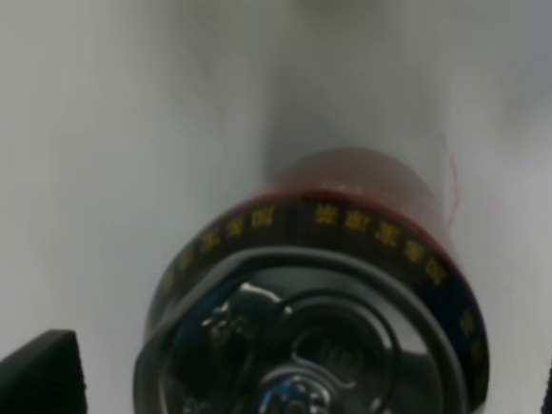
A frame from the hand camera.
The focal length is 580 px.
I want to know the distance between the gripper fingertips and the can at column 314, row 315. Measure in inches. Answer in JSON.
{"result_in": 1.3}
